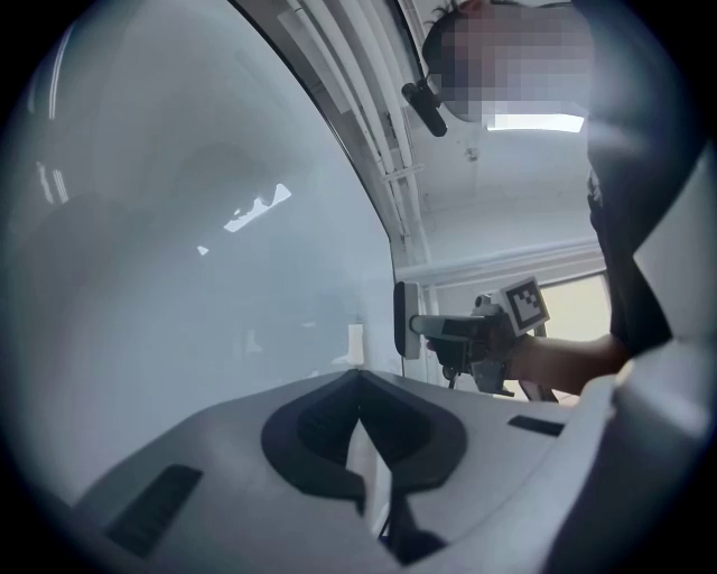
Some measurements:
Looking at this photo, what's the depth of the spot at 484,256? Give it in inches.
That's 63.7 inches.
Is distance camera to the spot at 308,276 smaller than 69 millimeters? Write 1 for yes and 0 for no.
0
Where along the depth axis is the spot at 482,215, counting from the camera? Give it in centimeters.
Estimated at 207.5 centimeters.
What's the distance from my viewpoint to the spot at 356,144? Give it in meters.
Depth: 1.481 meters.
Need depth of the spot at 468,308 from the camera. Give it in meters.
It's roughly 2.025 meters from the lens.
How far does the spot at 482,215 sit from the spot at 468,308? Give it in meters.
~1.400 meters
